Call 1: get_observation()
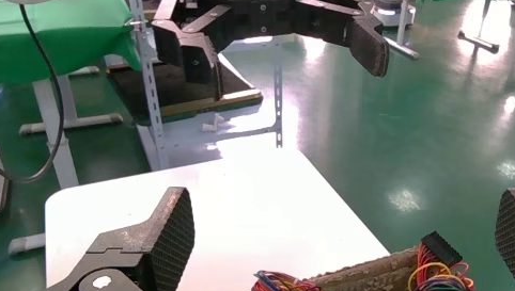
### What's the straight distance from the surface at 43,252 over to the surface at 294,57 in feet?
About 8.5ft, straight-line.

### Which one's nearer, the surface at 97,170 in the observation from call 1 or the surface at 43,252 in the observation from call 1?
The surface at 43,252 in the observation from call 1 sits closer.

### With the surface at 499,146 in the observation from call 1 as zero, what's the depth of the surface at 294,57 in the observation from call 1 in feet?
Around 4.5ft, I think.

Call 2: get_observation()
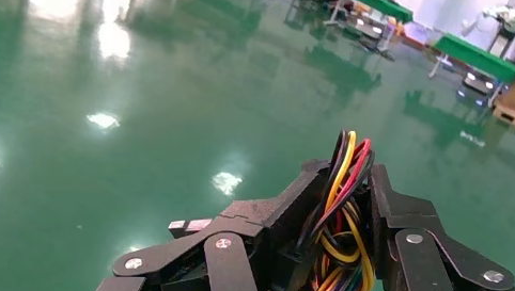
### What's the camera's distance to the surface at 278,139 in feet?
Around 9.9ft.

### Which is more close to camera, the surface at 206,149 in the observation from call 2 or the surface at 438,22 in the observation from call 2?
I'd say the surface at 206,149 in the observation from call 2.

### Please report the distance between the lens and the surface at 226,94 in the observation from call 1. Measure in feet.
It's about 6.6ft away.

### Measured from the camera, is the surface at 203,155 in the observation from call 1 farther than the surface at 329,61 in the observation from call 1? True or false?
false

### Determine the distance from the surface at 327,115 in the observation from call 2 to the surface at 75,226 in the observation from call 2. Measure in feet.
Roughly 7.5ft in a straight line.

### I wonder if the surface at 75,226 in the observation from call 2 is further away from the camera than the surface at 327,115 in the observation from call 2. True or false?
false

